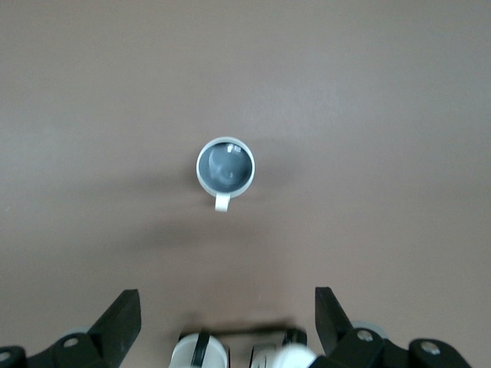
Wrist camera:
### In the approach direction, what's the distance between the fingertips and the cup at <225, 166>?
About 13.1 inches, forward only.

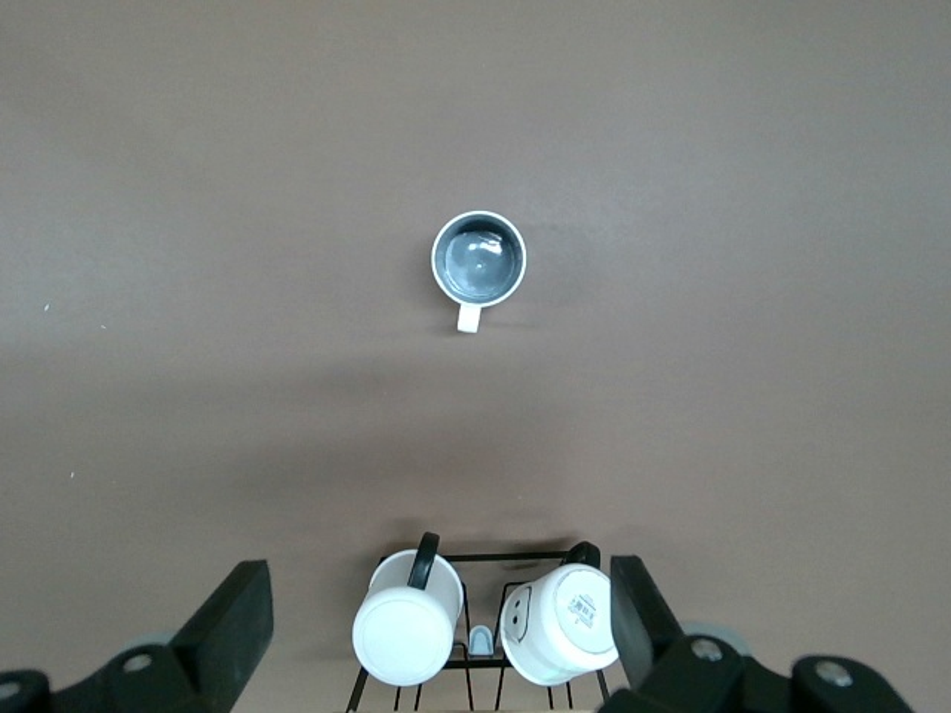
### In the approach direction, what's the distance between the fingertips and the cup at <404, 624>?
About 11.8 inches, forward only.

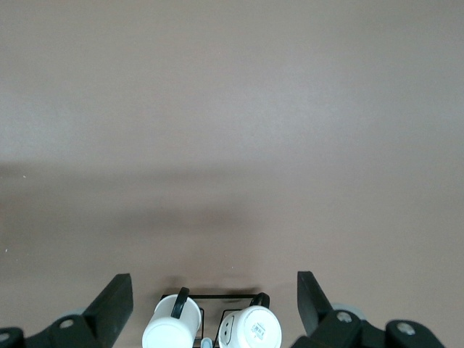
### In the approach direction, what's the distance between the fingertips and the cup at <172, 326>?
About 11.1 inches, forward only.

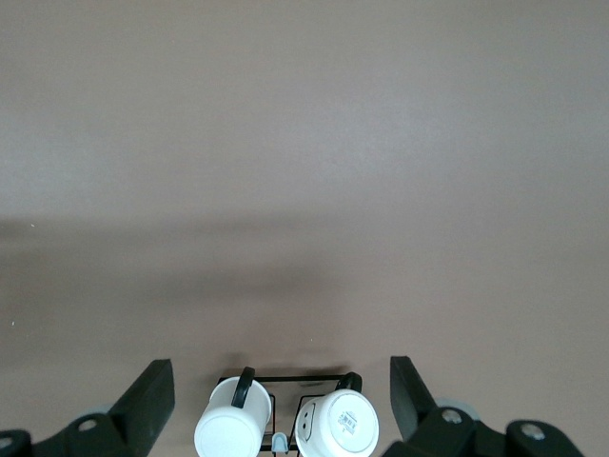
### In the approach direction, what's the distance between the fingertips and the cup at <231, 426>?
About 10.8 inches, forward only.

